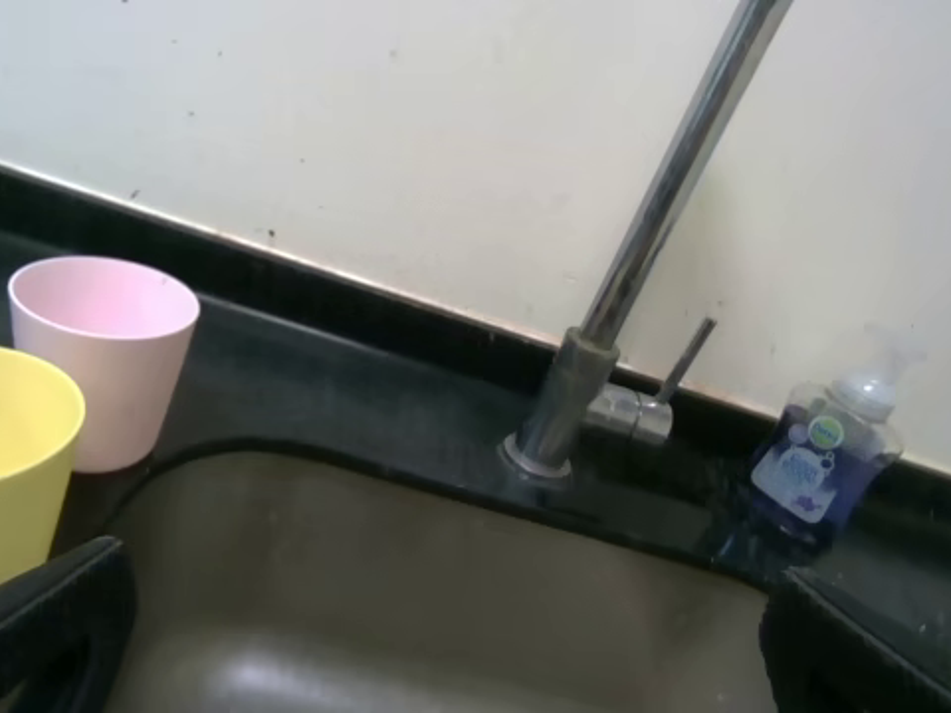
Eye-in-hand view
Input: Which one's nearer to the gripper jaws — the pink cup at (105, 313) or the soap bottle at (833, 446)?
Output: Nearer: the pink cup
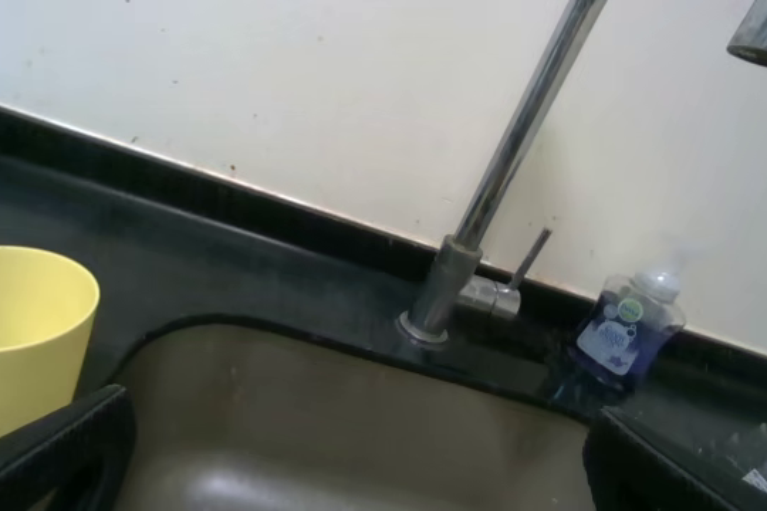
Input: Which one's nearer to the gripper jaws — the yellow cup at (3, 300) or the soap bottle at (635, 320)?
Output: Nearer: the yellow cup
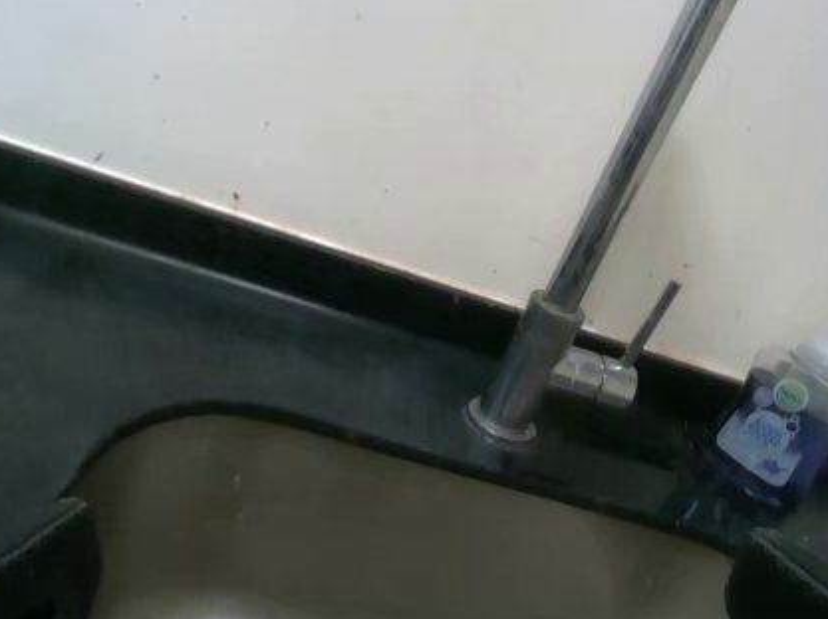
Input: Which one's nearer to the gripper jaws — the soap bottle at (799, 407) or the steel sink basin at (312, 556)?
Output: Nearer: the steel sink basin
